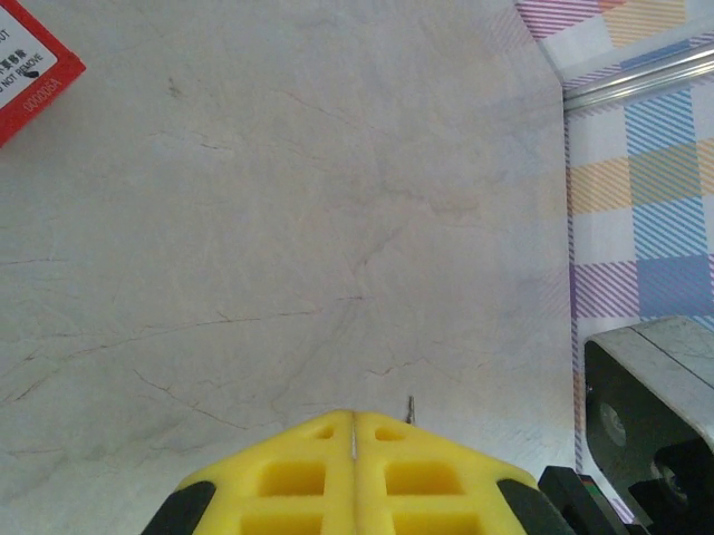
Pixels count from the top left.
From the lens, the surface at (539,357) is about 51 cm away.
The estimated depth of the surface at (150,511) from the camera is 17 cm.
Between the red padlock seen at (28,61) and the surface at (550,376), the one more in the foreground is the red padlock seen at (28,61).
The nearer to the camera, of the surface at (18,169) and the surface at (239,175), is the surface at (18,169).
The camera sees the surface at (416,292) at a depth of 32 cm.
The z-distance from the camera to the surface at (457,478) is 7 cm.
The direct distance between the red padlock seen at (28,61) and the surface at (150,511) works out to 16 cm.
